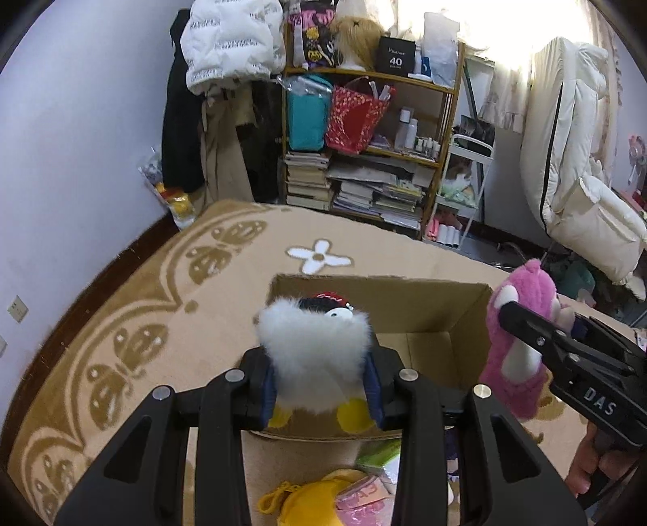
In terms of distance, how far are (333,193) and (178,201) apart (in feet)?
2.387

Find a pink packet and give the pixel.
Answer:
(359,497)

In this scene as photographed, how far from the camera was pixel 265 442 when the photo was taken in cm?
21.4

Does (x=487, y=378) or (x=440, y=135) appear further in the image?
(x=440, y=135)

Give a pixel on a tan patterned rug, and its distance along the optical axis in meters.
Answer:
(141,323), 0.310 meters

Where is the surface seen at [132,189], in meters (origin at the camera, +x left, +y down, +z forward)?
(0.855, -0.342, 0.864)

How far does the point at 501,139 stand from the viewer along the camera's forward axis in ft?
2.892

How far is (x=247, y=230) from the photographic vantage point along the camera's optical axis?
0.494 meters

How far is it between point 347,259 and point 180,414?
15.21 inches

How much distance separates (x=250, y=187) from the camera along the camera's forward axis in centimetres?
108.8

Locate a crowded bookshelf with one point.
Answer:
(372, 141)

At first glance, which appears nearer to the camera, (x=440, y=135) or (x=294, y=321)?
(x=294, y=321)

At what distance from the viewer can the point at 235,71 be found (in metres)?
0.549

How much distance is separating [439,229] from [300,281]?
1.052m

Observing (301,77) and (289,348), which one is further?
(301,77)

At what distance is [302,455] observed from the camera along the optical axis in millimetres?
207

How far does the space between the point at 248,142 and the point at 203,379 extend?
3.489ft

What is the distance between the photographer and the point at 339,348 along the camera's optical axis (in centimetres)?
8.8

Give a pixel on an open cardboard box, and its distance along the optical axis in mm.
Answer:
[384, 299], 258 mm

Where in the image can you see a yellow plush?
(311,502)

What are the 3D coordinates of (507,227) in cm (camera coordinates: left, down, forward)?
(-110.1, -21.5, 115.5)

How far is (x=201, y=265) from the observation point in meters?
0.411

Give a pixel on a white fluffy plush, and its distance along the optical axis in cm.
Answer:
(316, 344), 8.8 cm
